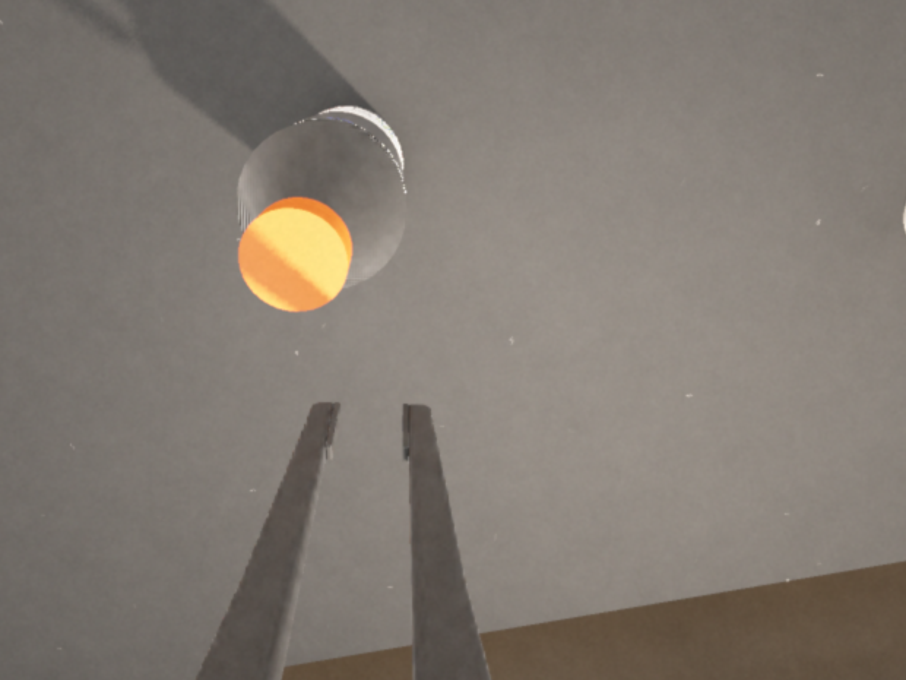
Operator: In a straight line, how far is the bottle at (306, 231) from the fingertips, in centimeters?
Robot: 5 centimeters
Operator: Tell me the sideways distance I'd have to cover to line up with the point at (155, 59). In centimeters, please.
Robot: 13 centimeters left
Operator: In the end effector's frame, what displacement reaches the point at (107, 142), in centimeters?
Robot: 17 centimeters left, 5 centimeters up, 19 centimeters forward
